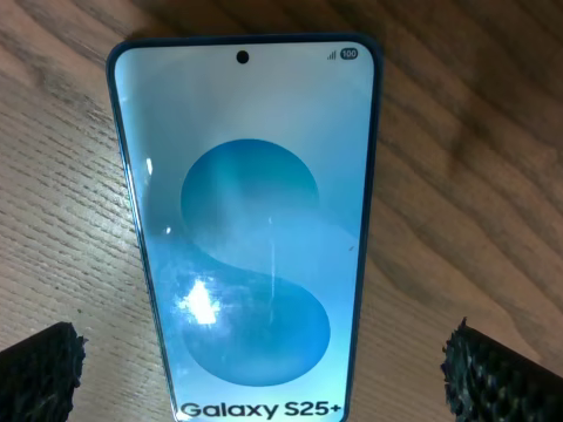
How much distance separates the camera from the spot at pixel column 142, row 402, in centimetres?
Around 16.7 cm.
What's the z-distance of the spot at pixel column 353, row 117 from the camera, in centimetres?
Around 10.9 cm.
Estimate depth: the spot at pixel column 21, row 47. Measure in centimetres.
Around 10.5 cm.
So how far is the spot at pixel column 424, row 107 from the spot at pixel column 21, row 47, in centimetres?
Around 12.0 cm.
